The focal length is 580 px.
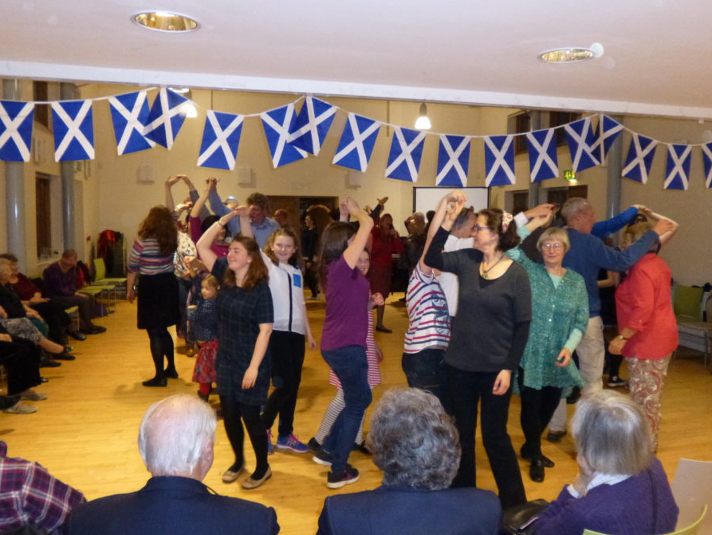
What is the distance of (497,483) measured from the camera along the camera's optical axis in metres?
2.79

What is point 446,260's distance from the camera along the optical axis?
287 centimetres

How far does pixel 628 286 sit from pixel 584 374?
2.09 feet

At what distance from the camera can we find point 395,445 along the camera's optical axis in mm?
1576

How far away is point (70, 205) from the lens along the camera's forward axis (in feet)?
31.8

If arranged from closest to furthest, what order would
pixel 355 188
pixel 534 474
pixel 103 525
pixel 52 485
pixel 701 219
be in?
pixel 103 525
pixel 52 485
pixel 534 474
pixel 701 219
pixel 355 188

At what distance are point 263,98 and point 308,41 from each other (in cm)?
1045

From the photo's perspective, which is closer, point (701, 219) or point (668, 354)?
point (668, 354)

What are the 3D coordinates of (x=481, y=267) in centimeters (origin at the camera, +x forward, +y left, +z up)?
(283, -62, 0)

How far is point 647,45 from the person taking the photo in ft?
9.73

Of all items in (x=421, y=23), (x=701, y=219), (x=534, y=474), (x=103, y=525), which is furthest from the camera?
(x=701, y=219)

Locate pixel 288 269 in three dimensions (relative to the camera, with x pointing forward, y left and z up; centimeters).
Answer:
(353, 41, -1)

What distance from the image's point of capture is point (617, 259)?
356 centimetres

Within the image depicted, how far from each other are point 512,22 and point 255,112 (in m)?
11.4

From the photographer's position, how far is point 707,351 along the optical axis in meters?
6.27

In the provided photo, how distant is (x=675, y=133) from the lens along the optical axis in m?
7.40

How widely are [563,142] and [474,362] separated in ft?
28.6

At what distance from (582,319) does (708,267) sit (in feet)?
16.7

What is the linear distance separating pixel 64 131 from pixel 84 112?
0.17m

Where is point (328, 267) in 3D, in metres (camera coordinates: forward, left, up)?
(3.22, 0.15, 0.00)

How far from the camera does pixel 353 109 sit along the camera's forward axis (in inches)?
530

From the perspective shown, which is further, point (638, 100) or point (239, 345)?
point (638, 100)

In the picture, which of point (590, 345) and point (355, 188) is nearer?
point (590, 345)
